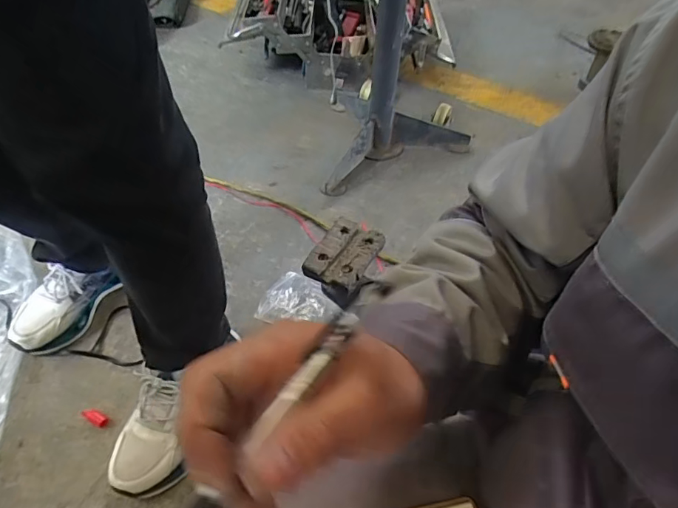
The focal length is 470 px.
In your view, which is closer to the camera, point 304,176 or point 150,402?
point 150,402

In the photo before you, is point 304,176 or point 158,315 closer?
point 158,315

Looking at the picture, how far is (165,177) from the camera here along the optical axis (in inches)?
17.90

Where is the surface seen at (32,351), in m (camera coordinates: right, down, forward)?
(-0.484, 0.154, 0.748)

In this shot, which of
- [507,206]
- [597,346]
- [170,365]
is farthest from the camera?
[170,365]

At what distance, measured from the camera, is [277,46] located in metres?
1.315

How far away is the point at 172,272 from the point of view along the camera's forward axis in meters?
0.526

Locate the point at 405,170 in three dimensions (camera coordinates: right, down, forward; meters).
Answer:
(0.162, -0.202, 1.138)

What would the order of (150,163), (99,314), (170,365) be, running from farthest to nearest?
1. (99,314)
2. (170,365)
3. (150,163)

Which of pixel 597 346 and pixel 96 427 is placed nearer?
pixel 597 346

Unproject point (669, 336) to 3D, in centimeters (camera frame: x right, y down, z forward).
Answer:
(13.2, 3.3, 18.6)

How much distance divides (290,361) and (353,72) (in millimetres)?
1278

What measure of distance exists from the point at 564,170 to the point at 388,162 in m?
0.910

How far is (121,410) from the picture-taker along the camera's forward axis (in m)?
0.725

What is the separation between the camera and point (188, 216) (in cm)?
49.5

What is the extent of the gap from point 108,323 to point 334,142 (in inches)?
26.84

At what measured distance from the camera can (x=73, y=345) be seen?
778 mm

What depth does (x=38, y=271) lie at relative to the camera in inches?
33.49

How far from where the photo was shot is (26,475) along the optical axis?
2.152 ft

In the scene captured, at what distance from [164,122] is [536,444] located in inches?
16.09

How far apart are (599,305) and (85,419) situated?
73.8 centimetres

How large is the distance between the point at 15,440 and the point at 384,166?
88.5cm

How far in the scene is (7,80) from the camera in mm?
356
